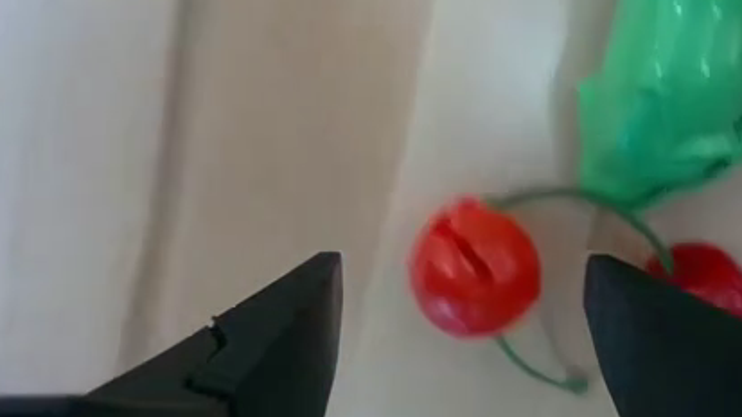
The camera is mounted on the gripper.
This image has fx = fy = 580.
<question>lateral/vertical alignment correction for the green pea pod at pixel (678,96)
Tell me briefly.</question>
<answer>Move the gripper 35 millimeters right and 35 millimeters up.</answer>
